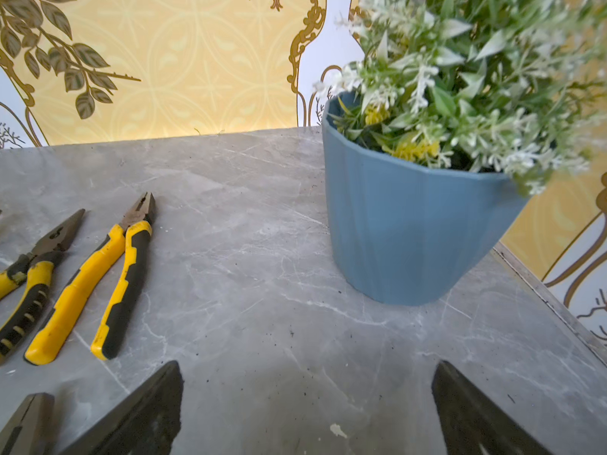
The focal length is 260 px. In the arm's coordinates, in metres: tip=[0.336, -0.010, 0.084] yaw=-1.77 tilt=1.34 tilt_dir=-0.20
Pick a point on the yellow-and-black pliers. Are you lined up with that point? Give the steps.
Yellow-and-black pliers: pixel (131, 234)
Where the gripper would land if it went straight down: (303, 439)
Gap right in the picture ≈ -0.164 m
Gap up in the picture ≈ 0.140 m
Picture right, in the arm's axes = (cos(yaw), sin(yaw)) = (cos(-1.77), sin(-1.77)) = (-0.198, -0.980)
Picture up, in the arm's axes = (-sin(yaw), cos(yaw)) = (0.980, -0.198)
Move = gap right × picture right + gap up × picture up = -0.164 × (-0.198, -0.980) + 0.140 × (0.980, -0.198) = (0.170, 0.133) m
Target = tip + move = (0.336, -0.010) + (0.170, 0.133) = (0.506, 0.123) m
Length of the move = √(0.170² + 0.133²) = 0.216 m
Lined up (within 0.02 m)? 0.216 ≥ 0.02, so no
